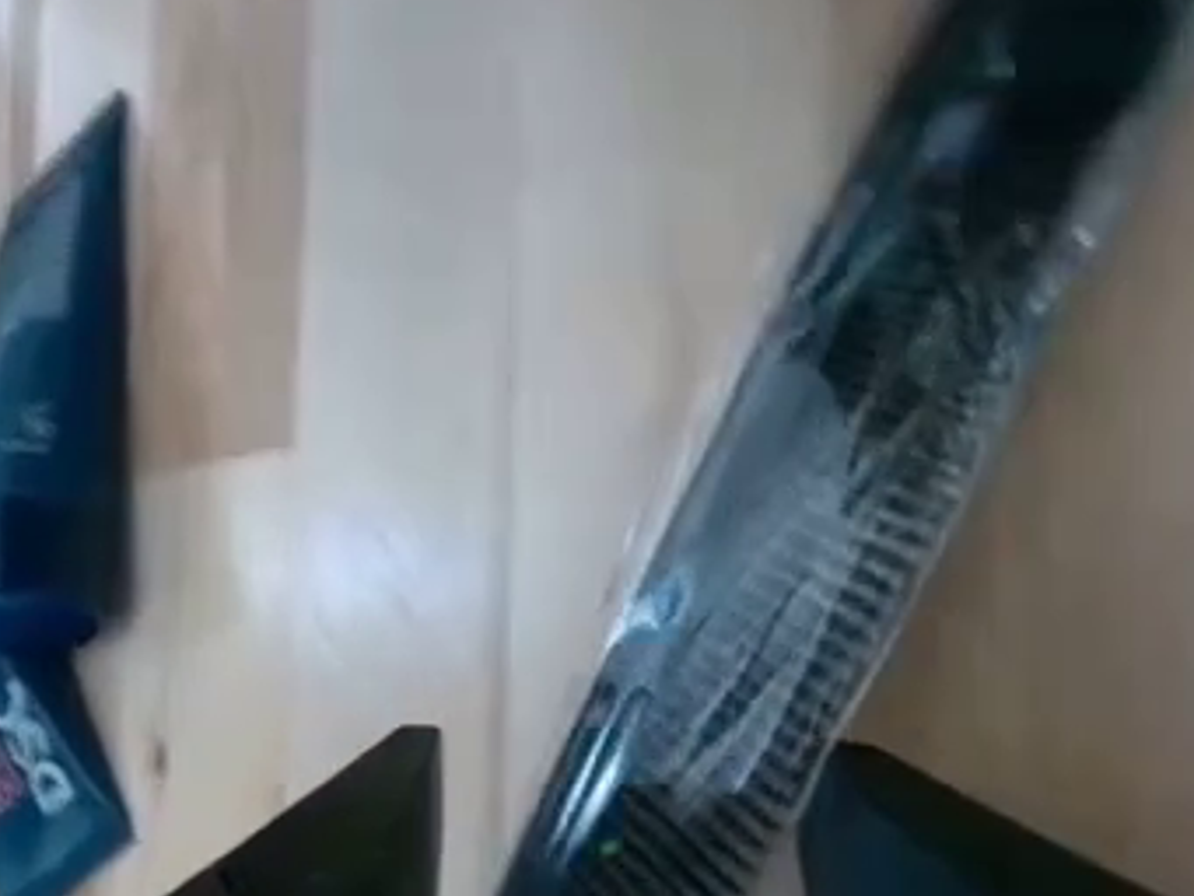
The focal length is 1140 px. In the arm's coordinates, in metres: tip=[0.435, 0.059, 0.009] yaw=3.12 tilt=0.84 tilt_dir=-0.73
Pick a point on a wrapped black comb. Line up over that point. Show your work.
Wrapped black comb: pixel (828, 540)
Spot straight below the gripper: (639, 771)
Gap right in the image ≈ 0.020 m
Gap up in the image ≈ 0.021 m
Image right, in the arm's axes = (cos(yaw), sin(yaw)) = (cos(3.12), sin(3.12)) = (-1.000, 0.022)
Image up, in the arm's axes = (-sin(yaw), cos(yaw)) = (-0.022, -1.000)
Move = gap right · image right + gap up · image up = 0.020 · (-1.000, 0.022) + 0.021 · (-0.022, -1.000) = (-0.020, -0.021) m
New position = tip + move = (0.435, 0.059) + (-0.020, -0.021) = (0.415, 0.038) m
Length of the move = √((-0.020)² + (-0.021)²) = 0.029 m
Lined up already (within 0.02 m)? 0.029 ≥ 0.02, so no
